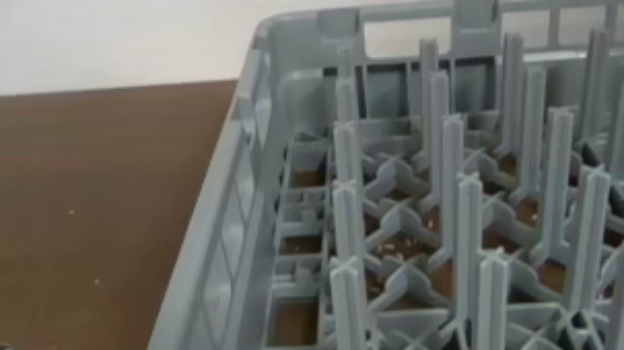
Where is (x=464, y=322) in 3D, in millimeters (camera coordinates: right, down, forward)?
(72, 68, 313)

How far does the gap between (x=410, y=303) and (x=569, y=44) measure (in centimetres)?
28.1

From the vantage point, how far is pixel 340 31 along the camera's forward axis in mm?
473

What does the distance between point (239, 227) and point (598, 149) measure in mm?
254

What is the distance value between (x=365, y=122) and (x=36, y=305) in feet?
0.818

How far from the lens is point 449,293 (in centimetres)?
34.0

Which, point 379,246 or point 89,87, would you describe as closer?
point 379,246

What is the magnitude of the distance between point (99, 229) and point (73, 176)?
0.271 ft

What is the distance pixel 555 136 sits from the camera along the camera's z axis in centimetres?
32.6

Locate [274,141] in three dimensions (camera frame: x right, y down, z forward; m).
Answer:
(-0.022, -0.022, 0.421)

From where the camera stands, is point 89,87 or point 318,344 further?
point 89,87

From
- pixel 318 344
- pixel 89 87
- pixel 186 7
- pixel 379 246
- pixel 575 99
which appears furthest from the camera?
pixel 89 87

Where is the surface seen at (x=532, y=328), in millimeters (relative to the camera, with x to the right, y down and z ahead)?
(104, 72, 314)

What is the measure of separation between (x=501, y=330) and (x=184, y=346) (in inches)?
4.67

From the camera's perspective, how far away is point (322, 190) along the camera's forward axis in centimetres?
42.9

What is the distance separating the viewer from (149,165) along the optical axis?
0.518 meters

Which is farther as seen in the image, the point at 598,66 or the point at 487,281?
the point at 598,66

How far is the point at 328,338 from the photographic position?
31.9cm

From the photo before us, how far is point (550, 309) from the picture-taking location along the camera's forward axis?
315 millimetres

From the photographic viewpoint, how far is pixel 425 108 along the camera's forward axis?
44.2 centimetres

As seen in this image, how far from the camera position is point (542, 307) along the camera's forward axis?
1.033 feet

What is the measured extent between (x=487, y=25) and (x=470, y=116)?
66 millimetres

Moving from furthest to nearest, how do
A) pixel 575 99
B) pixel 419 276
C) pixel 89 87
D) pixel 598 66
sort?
pixel 89 87
pixel 575 99
pixel 598 66
pixel 419 276
